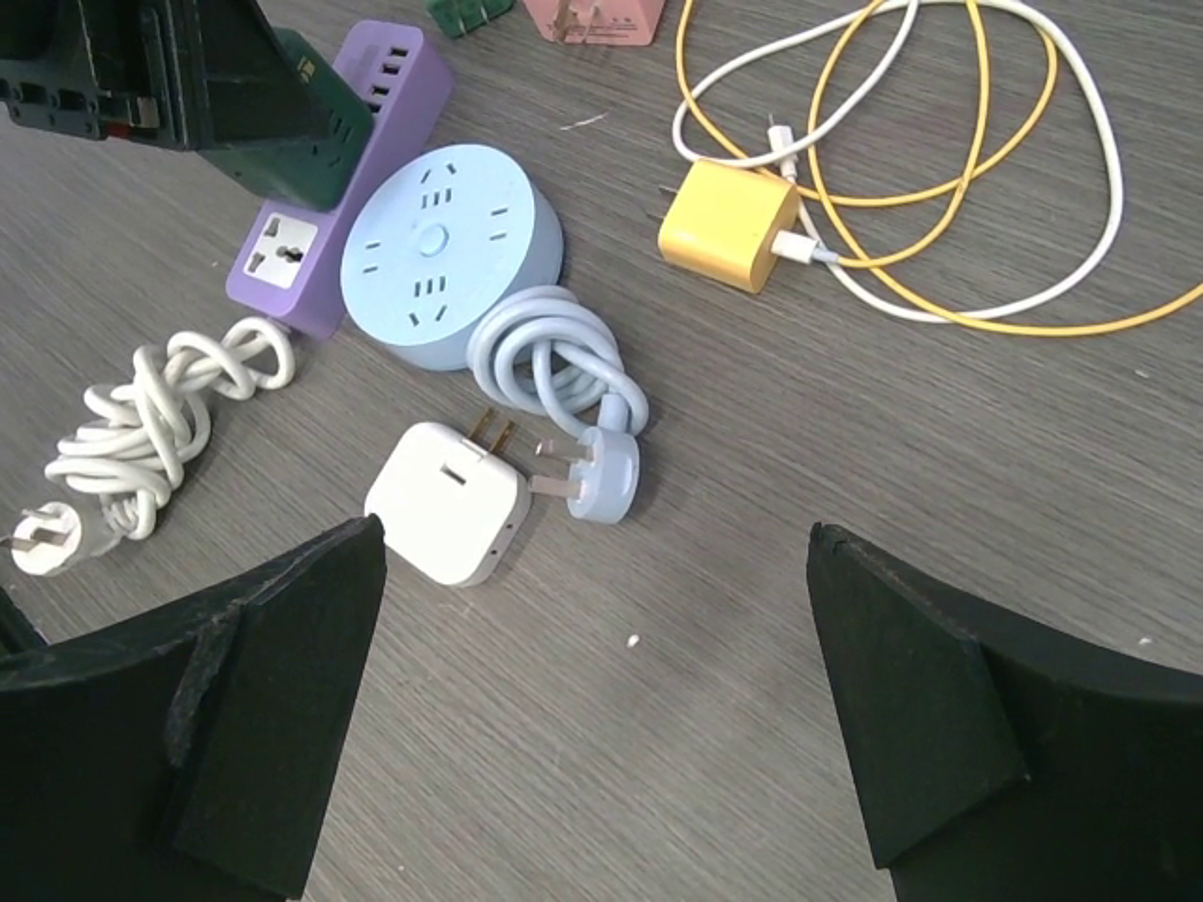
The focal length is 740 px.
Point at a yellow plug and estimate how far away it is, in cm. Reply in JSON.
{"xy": [728, 215], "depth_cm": 28.5}
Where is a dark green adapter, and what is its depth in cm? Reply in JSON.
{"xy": [307, 173], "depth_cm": 32.6}
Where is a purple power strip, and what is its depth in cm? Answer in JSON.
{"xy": [390, 64], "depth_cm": 35.8}
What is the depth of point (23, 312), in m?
0.453
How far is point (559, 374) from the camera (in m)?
0.301
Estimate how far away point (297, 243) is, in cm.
34.9
